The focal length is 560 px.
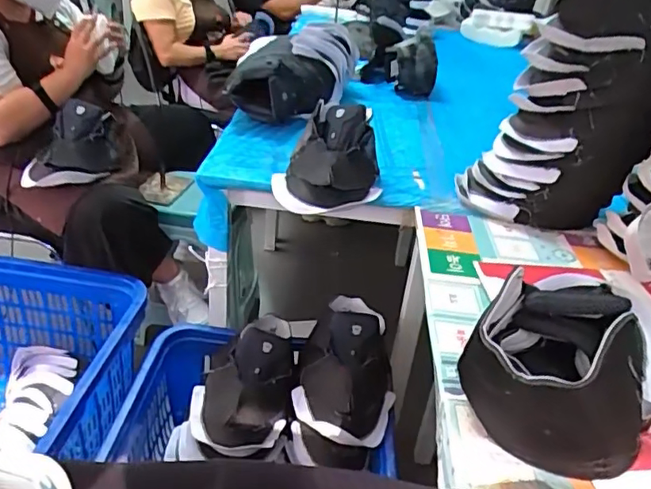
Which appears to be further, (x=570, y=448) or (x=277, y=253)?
(x=277, y=253)

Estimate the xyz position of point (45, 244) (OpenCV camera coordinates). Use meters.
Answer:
(-0.677, -0.001, 1.364)

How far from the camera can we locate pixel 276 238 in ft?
7.157

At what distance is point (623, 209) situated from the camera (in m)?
1.005

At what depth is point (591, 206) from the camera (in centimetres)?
100.7

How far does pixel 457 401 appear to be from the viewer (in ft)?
2.048

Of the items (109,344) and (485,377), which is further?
(109,344)

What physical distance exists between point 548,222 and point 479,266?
255 mm

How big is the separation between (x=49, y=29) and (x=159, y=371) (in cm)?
92.1

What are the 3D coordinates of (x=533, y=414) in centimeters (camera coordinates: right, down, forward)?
(19.0, 15.6, 50.6)

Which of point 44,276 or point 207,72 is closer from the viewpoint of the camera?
point 44,276

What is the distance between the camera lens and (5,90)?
131.1cm

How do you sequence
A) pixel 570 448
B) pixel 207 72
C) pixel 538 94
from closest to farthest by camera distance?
pixel 570 448 → pixel 538 94 → pixel 207 72

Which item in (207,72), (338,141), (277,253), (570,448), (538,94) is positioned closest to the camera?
(570,448)

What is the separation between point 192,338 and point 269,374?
252 millimetres

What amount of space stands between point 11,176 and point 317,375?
83.5 centimetres

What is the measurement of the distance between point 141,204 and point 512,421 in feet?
3.289

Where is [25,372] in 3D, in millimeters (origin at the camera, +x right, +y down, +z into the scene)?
(-710, 304, 1337)

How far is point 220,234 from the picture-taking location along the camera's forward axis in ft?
3.670

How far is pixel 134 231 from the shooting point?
48.52 inches

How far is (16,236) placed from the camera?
1.382m

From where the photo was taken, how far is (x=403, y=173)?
1156 millimetres

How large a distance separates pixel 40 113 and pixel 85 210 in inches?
10.91
